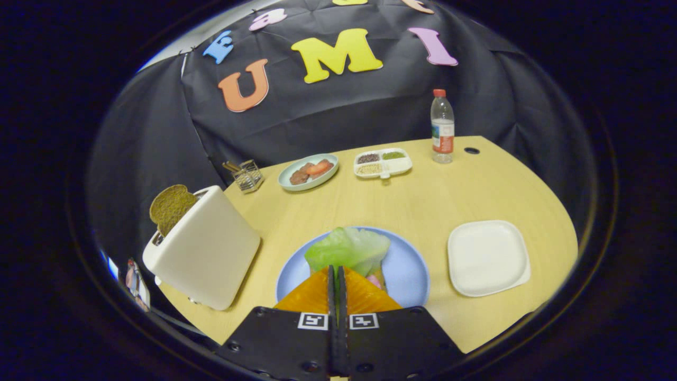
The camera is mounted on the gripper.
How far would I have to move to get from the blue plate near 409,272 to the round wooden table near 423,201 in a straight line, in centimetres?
18.7
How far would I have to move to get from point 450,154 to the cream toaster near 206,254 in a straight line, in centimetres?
60.1
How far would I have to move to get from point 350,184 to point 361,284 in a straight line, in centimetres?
36.0
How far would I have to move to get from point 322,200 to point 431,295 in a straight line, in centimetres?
33.3
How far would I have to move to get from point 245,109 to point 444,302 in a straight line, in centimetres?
107.1
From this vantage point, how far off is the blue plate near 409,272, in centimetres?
18.9
